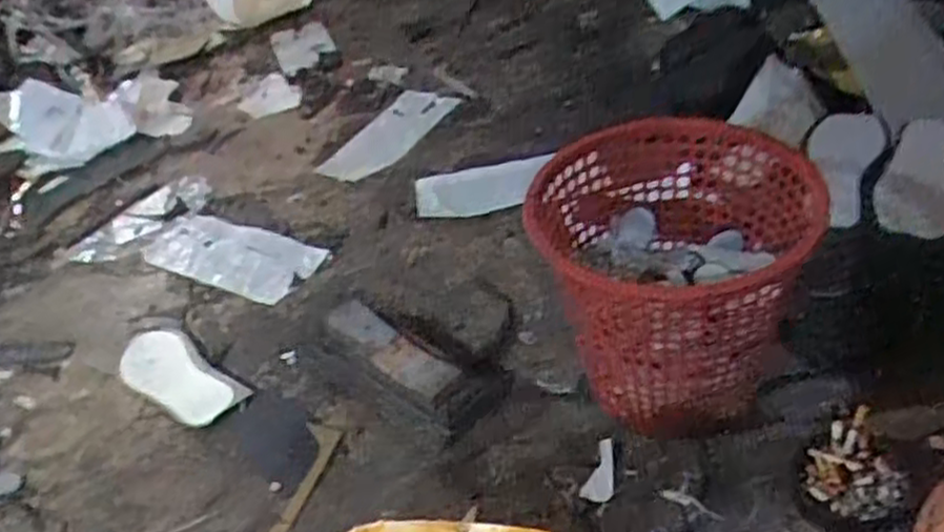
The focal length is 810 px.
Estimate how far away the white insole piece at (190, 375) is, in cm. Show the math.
Endpoints: (131, 338), (221, 414)
Actual size ≈ 14.8 cm
Apparent size = sqrt((221 - 131)^2 + (414 - 338)^2) = 118 px
Depth = focal length * actual size / apparent size = 810 * 14.8 / 118 = 101.6 cm
